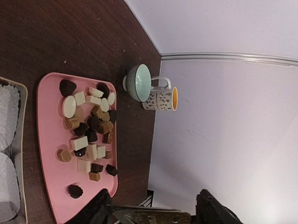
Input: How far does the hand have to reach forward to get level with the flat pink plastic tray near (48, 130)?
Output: Approx. 0.130 m
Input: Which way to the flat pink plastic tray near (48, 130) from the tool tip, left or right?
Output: Left
